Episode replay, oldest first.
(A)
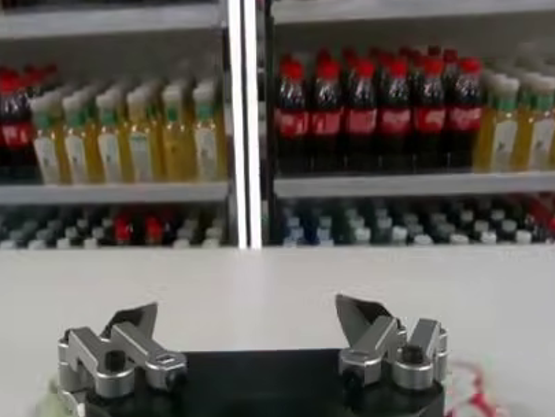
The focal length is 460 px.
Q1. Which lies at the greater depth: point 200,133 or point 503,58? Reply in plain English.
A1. I think point 503,58.

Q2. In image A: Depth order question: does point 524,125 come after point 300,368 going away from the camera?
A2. yes

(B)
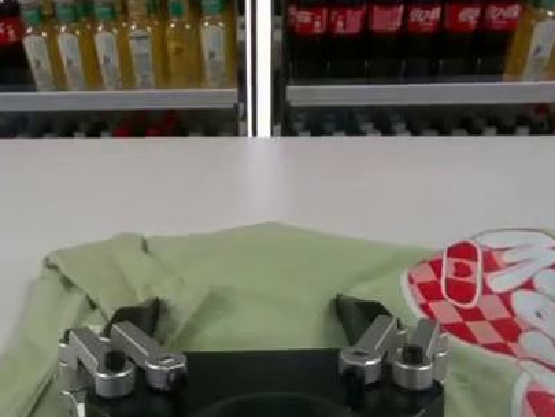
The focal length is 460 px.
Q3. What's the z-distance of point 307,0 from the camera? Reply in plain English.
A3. 85 centimetres.

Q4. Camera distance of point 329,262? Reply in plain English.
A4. Estimated at 25 centimetres.

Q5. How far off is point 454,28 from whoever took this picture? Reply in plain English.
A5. 88 centimetres, roughly.

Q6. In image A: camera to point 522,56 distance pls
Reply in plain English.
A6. Approximately 126 centimetres.

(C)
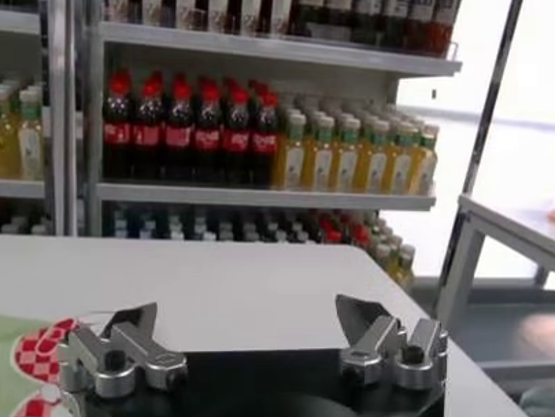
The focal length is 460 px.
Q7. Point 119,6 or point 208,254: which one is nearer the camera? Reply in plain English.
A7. Point 208,254 is nearer the lens.

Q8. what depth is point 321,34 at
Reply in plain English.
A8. The camera is 111 centimetres from point 321,34.

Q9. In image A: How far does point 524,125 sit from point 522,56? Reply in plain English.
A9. Straight line: 40 centimetres.

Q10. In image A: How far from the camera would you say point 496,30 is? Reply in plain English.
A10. About 124 centimetres from the camera.

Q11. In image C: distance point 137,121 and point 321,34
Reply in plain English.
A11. The distance is about 49 centimetres.

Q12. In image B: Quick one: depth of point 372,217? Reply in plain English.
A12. Roughly 34 centimetres from the viewpoint.

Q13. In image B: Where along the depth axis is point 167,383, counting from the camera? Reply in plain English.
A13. Point 167,383 sits about 15 centimetres away.

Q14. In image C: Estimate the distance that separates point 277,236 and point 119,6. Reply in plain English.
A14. Roughly 68 centimetres in a straight line.

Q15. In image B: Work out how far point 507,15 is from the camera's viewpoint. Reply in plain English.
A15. Roughly 87 centimetres.

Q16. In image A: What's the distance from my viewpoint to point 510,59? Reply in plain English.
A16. Somewhere near 123 centimetres.

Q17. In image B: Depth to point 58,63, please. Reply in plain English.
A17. About 90 centimetres from the camera.

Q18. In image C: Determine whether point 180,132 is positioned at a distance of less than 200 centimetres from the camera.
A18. yes

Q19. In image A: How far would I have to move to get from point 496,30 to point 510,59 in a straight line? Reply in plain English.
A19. Around 8 centimetres, point to point.

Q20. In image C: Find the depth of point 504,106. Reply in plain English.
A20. Point 504,106 sits about 194 centimetres away.

